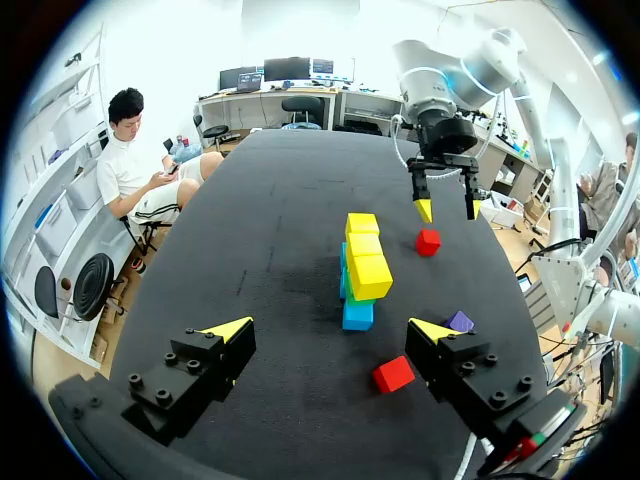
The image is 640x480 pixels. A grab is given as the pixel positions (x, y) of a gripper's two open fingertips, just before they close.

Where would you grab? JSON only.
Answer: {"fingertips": [[363, 377], [413, 369]]}

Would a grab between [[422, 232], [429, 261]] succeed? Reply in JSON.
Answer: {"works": true}

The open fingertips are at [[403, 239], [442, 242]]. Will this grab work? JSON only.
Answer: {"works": true}

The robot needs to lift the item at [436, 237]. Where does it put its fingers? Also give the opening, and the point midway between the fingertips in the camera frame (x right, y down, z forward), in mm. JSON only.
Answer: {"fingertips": [[409, 232], [440, 261]], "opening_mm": 73, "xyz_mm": [157, 4, 323]}

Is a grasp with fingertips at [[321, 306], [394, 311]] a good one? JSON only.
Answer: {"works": false, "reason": "slips"}

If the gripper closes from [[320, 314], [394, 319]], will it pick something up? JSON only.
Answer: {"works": false, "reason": "misses"}

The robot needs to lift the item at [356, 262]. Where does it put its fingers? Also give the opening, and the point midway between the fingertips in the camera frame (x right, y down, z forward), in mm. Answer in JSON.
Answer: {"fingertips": [[327, 260], [391, 268]], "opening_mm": 71, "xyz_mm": [33, 21, 226]}

